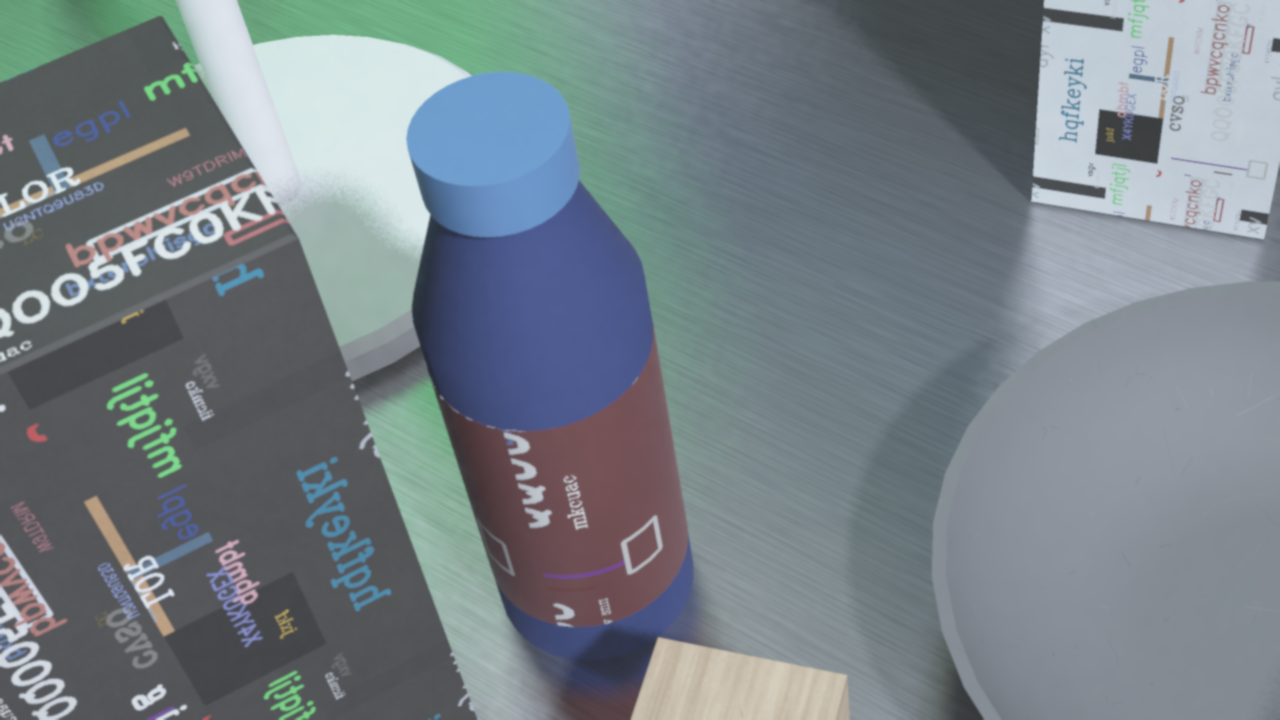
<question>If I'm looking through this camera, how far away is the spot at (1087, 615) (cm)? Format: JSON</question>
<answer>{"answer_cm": 41.9}</answer>
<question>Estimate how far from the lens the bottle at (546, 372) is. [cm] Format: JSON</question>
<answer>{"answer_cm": 35.3}</answer>
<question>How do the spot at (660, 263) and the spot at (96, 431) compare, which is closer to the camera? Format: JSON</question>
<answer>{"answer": "spot at (96, 431)"}</answer>
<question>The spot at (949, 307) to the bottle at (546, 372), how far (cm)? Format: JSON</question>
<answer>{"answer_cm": 16.9}</answer>
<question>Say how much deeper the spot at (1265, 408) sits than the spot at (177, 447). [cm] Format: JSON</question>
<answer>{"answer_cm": 13.0}</answer>
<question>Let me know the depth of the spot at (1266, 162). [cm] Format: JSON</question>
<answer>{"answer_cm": 47.0}</answer>
